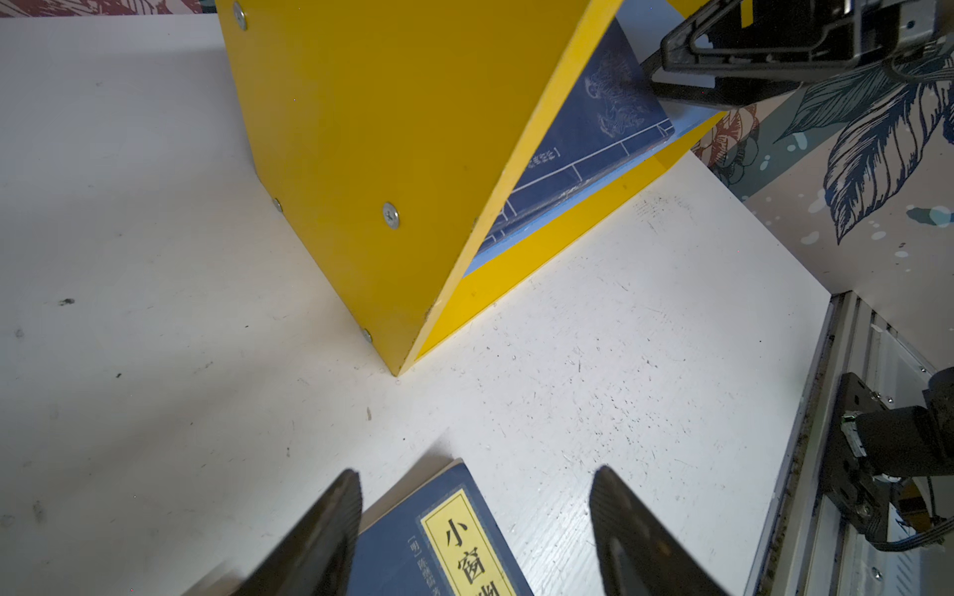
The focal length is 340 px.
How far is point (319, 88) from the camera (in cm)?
14.0
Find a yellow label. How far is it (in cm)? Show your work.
Pixel: (472, 565)
Edge pixels: (441, 565), (489, 541)
Size in pixels = sqrt((489 - 441)**2 + (565 - 541)**2) = 54 px
Actual size ~ 3.1 cm
Depth = focal length * actual size / size in pixels = 340 * 3.1 / 54 = 19.5 cm
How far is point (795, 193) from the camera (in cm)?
57.0
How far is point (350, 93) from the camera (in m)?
0.125
